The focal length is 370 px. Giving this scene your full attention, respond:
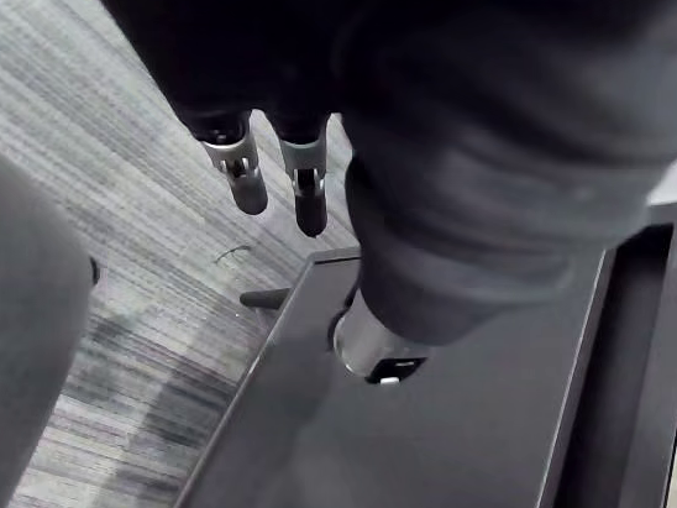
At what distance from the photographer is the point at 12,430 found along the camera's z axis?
16.5 centimetres

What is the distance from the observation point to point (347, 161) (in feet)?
2.64

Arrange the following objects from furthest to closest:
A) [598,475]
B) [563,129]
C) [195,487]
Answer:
[195,487]
[598,475]
[563,129]

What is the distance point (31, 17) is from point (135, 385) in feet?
1.63

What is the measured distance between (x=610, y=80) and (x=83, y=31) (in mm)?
677

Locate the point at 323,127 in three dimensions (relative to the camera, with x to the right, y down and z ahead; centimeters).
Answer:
(-0.5, -4.3, 13.2)

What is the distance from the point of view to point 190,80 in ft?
0.27

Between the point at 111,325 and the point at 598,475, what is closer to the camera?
the point at 598,475

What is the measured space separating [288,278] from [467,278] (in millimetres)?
650

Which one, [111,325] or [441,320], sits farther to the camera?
[111,325]

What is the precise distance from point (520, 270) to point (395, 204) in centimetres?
2.6

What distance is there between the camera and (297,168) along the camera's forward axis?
158 mm

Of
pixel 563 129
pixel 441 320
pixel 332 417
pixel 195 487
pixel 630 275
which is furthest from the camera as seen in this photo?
pixel 195 487

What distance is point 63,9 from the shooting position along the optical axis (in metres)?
0.52

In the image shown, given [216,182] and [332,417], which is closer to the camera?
[332,417]

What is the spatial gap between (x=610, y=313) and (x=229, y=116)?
20.1 centimetres

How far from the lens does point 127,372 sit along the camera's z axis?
21.56 inches

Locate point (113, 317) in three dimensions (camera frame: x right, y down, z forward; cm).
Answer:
(-32.0, 9.1, 54.1)

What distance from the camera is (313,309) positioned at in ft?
1.36

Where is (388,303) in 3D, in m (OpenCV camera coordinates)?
(0.012, 0.012, 0.087)

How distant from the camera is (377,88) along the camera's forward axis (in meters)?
0.06

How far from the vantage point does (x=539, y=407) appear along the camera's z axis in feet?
0.60

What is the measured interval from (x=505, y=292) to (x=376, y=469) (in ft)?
0.68
